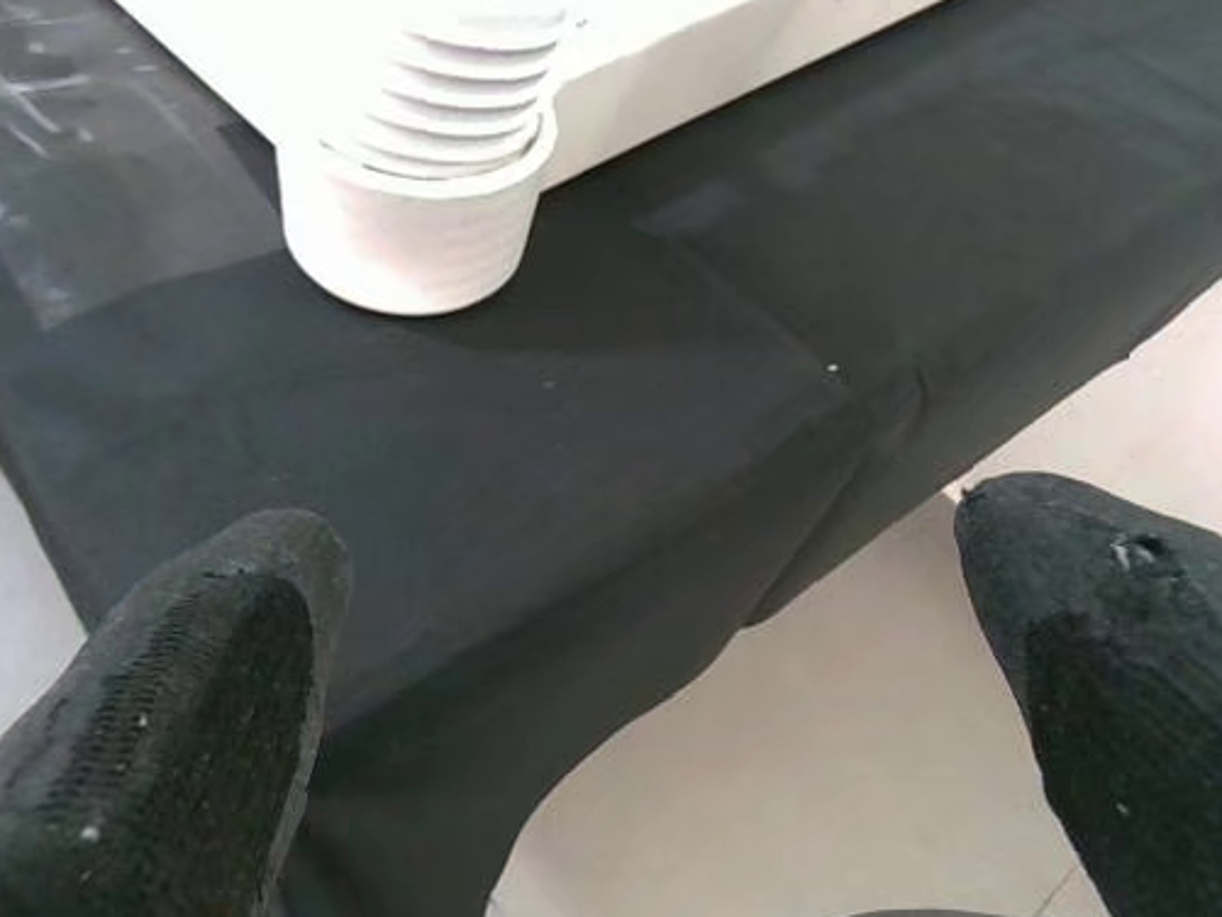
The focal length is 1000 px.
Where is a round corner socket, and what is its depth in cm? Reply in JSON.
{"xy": [396, 245], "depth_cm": 22.6}
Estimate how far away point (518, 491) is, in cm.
22.3
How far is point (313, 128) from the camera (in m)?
0.209
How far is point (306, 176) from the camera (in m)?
0.217
